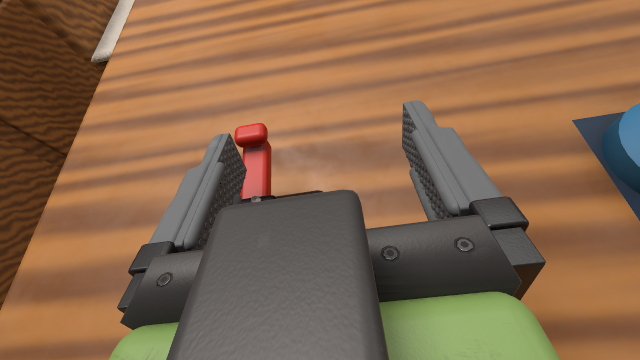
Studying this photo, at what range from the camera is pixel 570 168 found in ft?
0.794

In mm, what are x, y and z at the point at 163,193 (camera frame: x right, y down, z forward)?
(-175, 15, 304)

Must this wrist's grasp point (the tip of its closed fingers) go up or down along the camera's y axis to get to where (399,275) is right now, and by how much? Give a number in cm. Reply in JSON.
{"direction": "down", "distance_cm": 4.6}

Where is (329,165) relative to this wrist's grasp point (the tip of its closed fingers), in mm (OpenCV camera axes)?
(11, 8, 128)

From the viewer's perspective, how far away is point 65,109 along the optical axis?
4.237 feet

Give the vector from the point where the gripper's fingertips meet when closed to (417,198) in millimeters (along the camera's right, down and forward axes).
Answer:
(92, 41, 96)

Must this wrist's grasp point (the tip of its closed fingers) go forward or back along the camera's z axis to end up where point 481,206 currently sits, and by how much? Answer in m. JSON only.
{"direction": "back", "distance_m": 0.073}

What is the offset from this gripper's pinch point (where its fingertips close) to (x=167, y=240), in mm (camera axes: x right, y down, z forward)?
(-54, 45, -59)

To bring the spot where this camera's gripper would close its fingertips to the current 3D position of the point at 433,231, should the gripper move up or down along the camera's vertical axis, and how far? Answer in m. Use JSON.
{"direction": "down", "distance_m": 0.037}

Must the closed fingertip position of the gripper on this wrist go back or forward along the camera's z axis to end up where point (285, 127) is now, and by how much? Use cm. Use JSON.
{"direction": "forward", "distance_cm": 16.2}

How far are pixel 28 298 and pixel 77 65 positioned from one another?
1621mm

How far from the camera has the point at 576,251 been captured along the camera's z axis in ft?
0.694

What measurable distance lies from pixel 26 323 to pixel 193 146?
9.01 inches

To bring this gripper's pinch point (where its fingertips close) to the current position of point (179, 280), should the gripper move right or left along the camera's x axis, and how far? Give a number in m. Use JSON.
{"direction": "left", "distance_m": 0.037}

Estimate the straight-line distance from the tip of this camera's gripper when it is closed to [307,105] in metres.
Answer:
0.185

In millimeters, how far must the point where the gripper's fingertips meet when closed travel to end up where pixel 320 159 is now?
134

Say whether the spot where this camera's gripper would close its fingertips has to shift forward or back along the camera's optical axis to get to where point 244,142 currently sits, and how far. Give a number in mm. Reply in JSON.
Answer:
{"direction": "forward", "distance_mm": 38}

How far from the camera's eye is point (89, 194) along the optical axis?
0.321 meters

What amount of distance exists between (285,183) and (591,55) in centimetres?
35.7

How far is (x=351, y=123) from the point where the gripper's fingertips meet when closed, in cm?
15.8
